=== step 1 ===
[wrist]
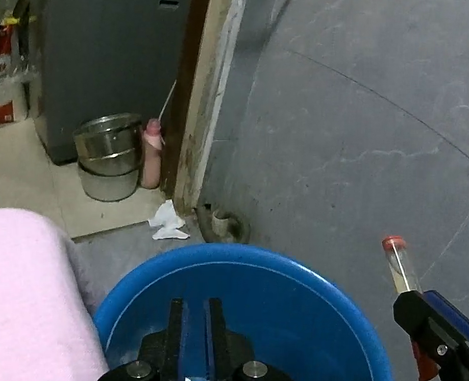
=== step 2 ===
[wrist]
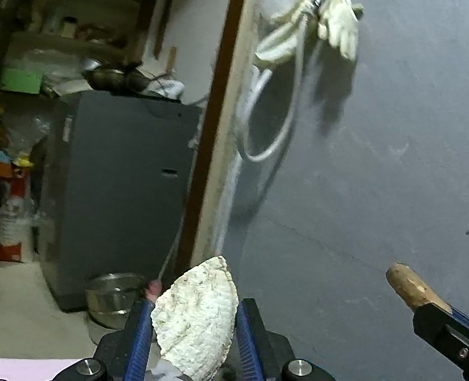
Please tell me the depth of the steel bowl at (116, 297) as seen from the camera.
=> Around 92.1 centimetres.
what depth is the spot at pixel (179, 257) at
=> The depth is 99.8 centimetres.
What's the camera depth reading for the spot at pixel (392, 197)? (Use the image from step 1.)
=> Looks like 54.4 centimetres.
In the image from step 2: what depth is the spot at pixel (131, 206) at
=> About 112.5 centimetres from the camera.
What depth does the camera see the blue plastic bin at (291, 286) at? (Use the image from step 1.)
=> Maybe 32.1 centimetres.
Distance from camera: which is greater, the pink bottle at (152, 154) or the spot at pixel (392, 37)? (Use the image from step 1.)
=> Farther: the pink bottle at (152, 154)
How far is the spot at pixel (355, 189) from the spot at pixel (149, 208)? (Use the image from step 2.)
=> About 78.0 centimetres, straight-line.
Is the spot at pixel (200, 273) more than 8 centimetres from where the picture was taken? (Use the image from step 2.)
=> yes
